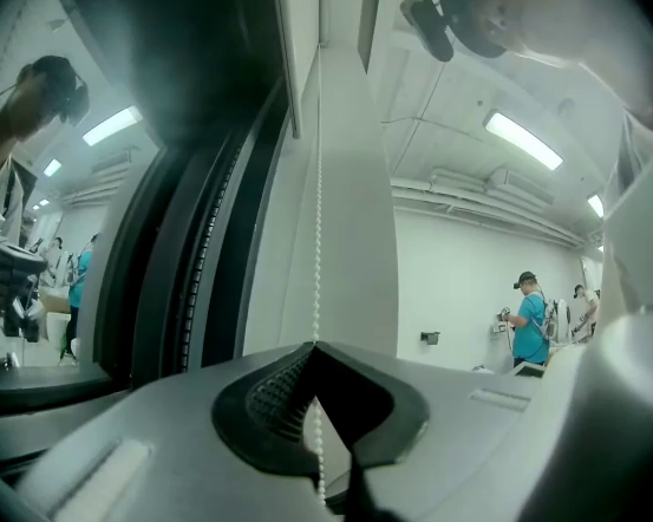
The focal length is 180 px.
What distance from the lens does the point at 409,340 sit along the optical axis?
1776 mm

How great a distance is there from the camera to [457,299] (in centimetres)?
193.2

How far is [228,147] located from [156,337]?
29.3 cm

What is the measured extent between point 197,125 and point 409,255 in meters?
2.191

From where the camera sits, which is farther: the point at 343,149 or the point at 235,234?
the point at 343,149

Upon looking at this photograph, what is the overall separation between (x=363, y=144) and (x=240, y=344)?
17.71 inches

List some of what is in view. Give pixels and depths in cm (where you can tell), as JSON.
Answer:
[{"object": "teal shirt", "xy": [528, 312]}, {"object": "beads", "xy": [318, 254], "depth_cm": 28.1}, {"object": "person", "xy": [11, 194]}]

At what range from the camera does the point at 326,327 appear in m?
0.252

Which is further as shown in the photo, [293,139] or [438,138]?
[438,138]

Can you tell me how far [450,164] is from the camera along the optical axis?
1.762 meters

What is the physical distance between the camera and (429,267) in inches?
79.50

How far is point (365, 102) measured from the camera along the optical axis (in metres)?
0.412

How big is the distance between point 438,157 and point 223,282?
239.8cm

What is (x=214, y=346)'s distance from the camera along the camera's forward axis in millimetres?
199

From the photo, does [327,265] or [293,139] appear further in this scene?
[293,139]

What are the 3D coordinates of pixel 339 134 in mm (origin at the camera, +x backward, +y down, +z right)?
(-363, -296, 34)

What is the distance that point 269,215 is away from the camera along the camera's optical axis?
0.295m

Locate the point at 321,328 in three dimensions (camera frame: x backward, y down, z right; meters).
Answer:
(-0.252, 0.100, -0.006)
